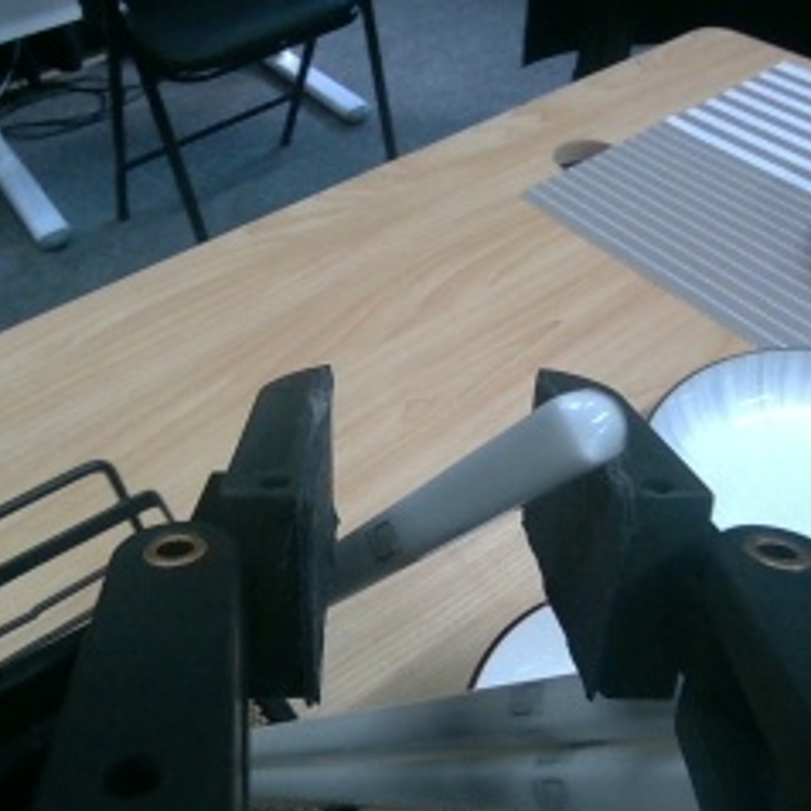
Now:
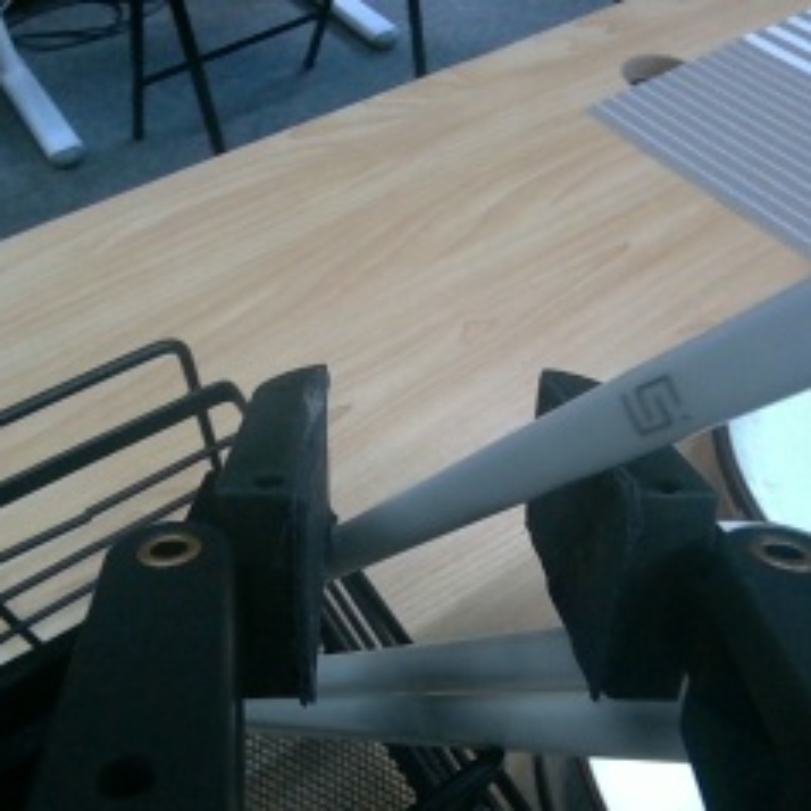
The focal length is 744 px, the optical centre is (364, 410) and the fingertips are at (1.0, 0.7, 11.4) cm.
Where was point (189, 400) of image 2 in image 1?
[117, 509]
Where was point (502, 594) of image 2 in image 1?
[441, 659]
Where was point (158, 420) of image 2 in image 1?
[101, 522]
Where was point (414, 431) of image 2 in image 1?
[358, 507]
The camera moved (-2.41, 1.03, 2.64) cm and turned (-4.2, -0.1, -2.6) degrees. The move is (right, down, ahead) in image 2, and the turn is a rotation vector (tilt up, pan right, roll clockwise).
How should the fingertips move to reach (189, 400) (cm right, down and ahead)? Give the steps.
Match in image 1: (117, 509)
Lens distortion: small
With the camera's turn undone = (117, 509) rotated by (4.2, 0.1, 2.6) degrees = (117, 443)
Parallax in x = 117 - 189 = -72 px
Pixels from centre = 117 - 364 = -247 px
Depth = (focal length * move right - pixels from centre * move ahead) / parallax = (744 * (-2.41) - (-247) * 2.64) / (-72) = (-1793.04 - (-652.08)) / (-72) = -1140.96 / (-72) = 15.8 cm
Right of the camera = (x - centre x) * depth / focal length = (189 - 364) * 15.8 / 744 = -3.7 cm
Down from the camera = (y - centre y) * depth / focal length = (400 - 410) * 15.8 / 744 = -0.2 cm
From the fingertips = (right, down, depth) - fingertips = (-3.7, -0.2, 15.8) - (1.0, 0.7, 11.4) = (-4.7, -0.9, 4.4) cm
Would the fingertips close on that exact spot? no
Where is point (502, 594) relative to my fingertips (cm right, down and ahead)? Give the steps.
Match in image 1: (441, 659)
Lens distortion: small
With the camera's turn undone = (441, 659) rotated by (4.2, 0.1, 2.6) degrees = (431, 603)
Parallax in x = 431 - 502 = -71 px
Pixels from centre = 431 - 364 = 67 px
Depth = (focal length * move right - pixels from centre * move ahead) / parallax = (744 * (-2.41) - 67 * 2.64) / (-71) = (-1793.04 - 176.88) / (-71) = -1969.92 / (-71) = 27.7 cm
Right of the camera = (x - centre x) * depth / focal length = (502 - 364) * 27.7 / 744 = 5.1 cm
Down from the camera = (y - centre y) * depth / focal length = (594 - 410) * 27.7 / 744 = 6.9 cm
From the fingertips = (right, down, depth) - fingertips = (5.1, 6.9, 27.7) - (1.0, 0.7, 11.4) = (4.1, 6.2, 16.3) cm
Would the fingertips close on that exact spot? no
